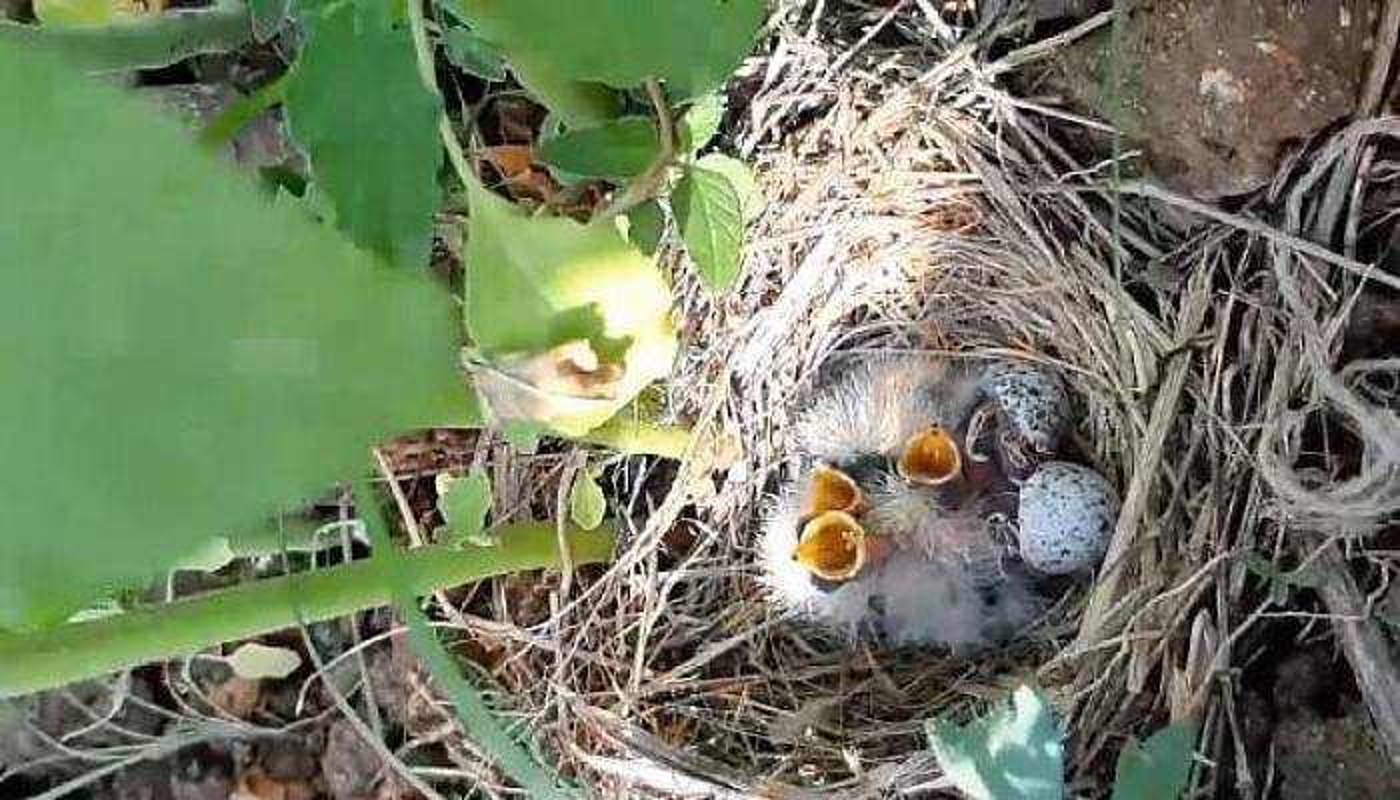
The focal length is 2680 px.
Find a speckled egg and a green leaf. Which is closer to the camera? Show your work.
Speckled egg: at (1067, 519), depth ≈ 40.6 cm
Green leaf: at (561, 317), depth ≈ 32.1 cm
Compare the depths: 32.1 < 40.6
Answer: green leaf
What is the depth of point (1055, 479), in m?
0.41
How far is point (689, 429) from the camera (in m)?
0.44
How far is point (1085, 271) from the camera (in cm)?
40.7
